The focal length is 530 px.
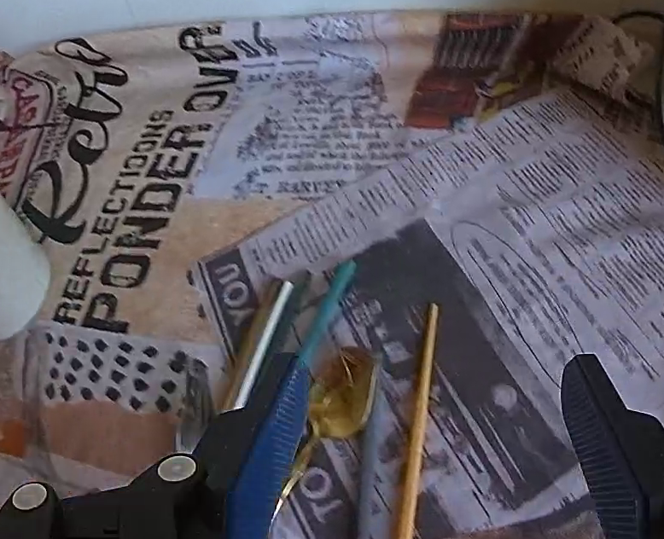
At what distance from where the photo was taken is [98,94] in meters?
0.484

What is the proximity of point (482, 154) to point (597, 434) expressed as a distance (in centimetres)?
28.7

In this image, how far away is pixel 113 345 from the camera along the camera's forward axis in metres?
0.312

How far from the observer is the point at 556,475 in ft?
0.731

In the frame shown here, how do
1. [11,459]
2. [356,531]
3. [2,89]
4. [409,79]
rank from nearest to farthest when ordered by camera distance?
[356,531]
[11,459]
[409,79]
[2,89]

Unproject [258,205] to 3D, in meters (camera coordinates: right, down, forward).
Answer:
(-0.051, -0.043, 0.356)

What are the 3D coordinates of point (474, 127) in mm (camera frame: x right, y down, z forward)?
(102, -103, 363)

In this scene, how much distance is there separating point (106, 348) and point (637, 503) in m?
0.313

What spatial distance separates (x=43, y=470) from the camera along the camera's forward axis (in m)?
0.272

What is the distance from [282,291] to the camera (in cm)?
30.4

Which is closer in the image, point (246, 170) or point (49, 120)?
point (246, 170)

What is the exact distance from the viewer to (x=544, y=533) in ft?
0.685

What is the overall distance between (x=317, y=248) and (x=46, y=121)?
36.0 centimetres

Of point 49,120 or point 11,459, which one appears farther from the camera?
point 49,120

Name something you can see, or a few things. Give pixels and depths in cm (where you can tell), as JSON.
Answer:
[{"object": "newspaper sheet", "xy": [532, 202], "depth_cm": 31.5}, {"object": "gold spoon", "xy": [348, 394], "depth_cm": 25.9}, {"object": "thin grey chopstick", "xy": [365, 526], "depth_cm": 22.9}, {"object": "wooden chopstick", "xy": [408, 492], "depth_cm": 23.1}, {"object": "teal chopstick", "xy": [327, 304], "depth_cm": 29.2}, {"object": "silver chopstick", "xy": [263, 347]}]

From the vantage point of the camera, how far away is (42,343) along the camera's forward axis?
0.325m

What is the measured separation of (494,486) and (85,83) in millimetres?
517

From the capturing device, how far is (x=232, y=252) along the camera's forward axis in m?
0.336
